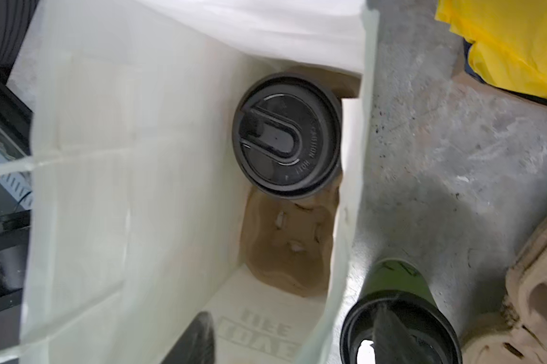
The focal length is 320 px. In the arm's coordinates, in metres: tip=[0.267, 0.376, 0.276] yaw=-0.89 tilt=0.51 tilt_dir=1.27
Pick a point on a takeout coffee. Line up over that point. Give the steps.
Takeout coffee: at (287, 135)
Where the gripper would land: (361, 184)
Offset right in the image ~ -0.040 m
Offset up in the image ~ 0.052 m
Image right, in the arm's axes = (cos(yaw), sin(yaw)) = (cos(-0.89), sin(-0.89)) = (0.629, -0.777)
Image up, in the arm's axes = (-sin(yaw), cos(yaw)) = (0.777, 0.629)
Move = offset right * image right + offset up * image up = -0.040 * (0.629, -0.777) + 0.052 * (0.777, 0.629) = (0.015, 0.064) m
New position = tip + move = (0.267, 0.376) + (0.015, 0.064) = (0.282, 0.440) m
Length of the move = sqrt(0.015**2 + 0.064**2) = 0.066 m
Already lined up (within 0.02 m)? 0.066 >= 0.02, so no
